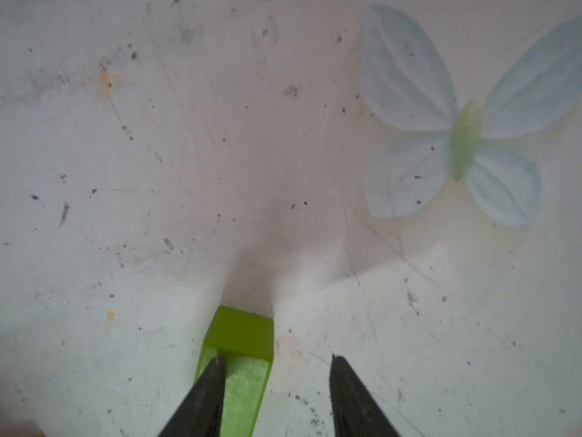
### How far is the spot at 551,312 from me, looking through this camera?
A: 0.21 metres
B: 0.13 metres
B: 0.13 metres

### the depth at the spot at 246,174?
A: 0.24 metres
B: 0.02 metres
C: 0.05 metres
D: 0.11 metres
D: 0.11 metres

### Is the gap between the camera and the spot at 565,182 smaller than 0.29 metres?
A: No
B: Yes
B: Yes

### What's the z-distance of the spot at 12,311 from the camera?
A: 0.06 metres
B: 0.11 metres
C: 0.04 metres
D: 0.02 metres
B: 0.11 metres

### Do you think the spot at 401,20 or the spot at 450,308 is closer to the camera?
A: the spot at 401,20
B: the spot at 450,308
A: the spot at 401,20

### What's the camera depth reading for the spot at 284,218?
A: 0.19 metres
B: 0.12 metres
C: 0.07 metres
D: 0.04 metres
B: 0.12 metres

